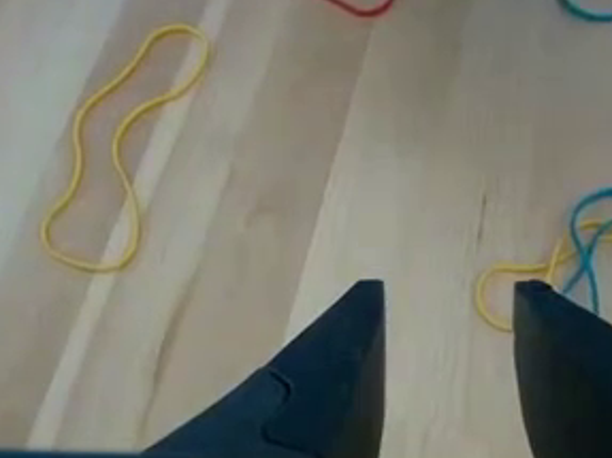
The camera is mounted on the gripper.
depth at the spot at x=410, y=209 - 318 mm
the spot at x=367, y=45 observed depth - 356 mm
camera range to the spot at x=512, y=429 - 275 mm
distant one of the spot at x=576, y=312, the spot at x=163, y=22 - the spot at x=163, y=22
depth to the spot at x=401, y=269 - 307 mm
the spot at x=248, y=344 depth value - 305 mm
